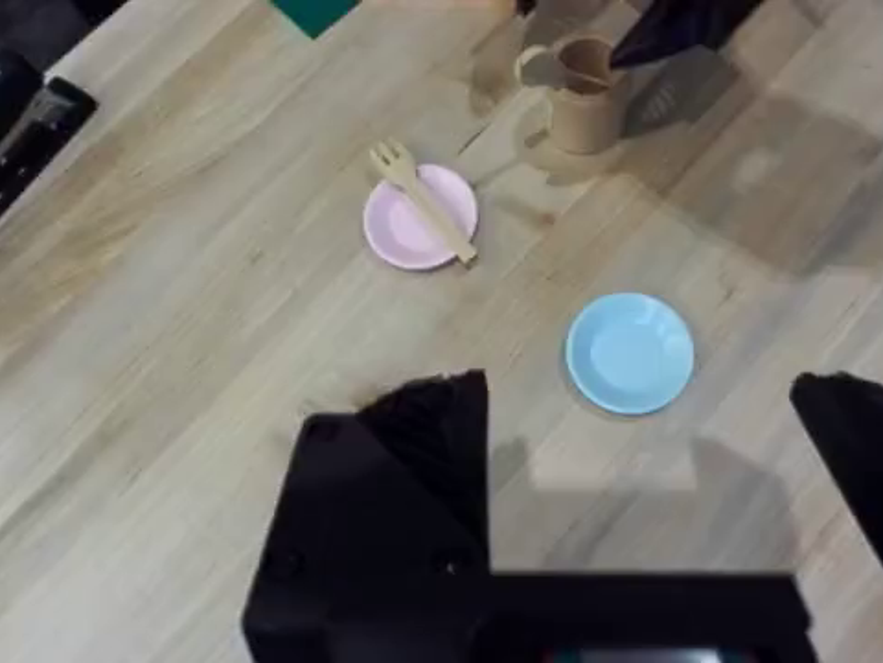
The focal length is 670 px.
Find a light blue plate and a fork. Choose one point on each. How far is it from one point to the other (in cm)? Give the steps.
Light blue plate: pixel (631, 347), depth ≈ 42.9 cm
Fork: pixel (394, 162), depth ≈ 46.7 cm
Gap across the image ≈ 20.3 cm
Depth gap = 46.7 − 42.9 = 3.8 cm
Straight-line distance = √(gap across the image² + depth gap²) = √(20.3² + 3.8²) = 20.7 cm
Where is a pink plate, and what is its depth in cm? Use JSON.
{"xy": [403, 238], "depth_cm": 46.7}
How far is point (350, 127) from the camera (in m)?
0.50
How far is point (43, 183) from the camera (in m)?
0.51
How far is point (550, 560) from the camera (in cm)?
40.0
